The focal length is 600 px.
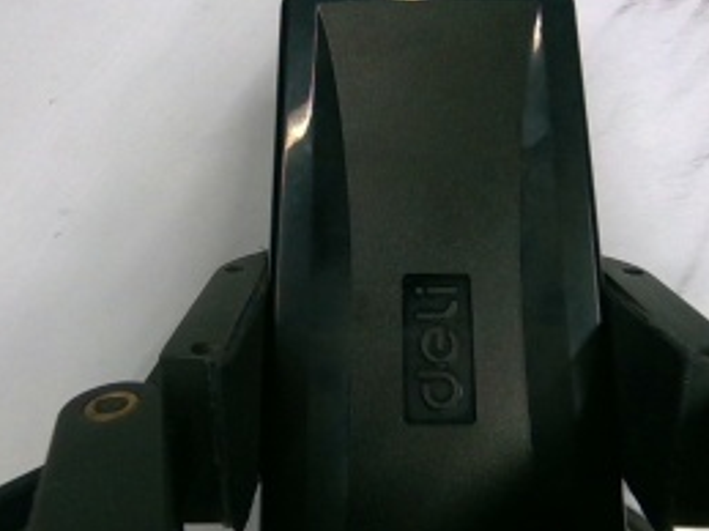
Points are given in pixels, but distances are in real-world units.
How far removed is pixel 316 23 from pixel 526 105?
1.31 inches

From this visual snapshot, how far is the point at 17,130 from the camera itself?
0.142m

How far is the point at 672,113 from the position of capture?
0.390 feet

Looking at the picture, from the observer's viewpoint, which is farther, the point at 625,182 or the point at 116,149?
the point at 116,149

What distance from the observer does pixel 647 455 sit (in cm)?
6.8

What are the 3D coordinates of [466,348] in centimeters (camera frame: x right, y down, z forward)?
(1.4, 1.1, 7.5)

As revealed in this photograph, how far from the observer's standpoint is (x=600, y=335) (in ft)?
0.247

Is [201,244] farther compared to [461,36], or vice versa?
[201,244]

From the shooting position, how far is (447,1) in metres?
0.087

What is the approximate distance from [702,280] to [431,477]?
0.074 meters

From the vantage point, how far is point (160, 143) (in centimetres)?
13.7

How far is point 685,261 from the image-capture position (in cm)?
11.3

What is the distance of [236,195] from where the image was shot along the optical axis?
0.132m

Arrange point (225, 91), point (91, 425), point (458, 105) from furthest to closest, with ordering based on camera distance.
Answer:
point (225, 91), point (458, 105), point (91, 425)

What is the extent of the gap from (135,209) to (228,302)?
2.63 inches

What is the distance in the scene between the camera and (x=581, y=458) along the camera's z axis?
2.80 inches

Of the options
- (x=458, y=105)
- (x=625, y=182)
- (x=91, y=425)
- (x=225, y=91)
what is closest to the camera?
(x=91, y=425)

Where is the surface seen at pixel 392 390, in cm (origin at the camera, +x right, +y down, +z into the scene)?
(0.5, 1.5, 7.4)

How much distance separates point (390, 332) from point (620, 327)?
0.096 ft

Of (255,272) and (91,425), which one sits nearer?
(91,425)

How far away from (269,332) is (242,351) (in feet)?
0.034

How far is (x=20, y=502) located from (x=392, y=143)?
61 mm

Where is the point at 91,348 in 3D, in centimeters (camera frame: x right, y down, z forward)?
(-5.6, 1.8, 12.8)
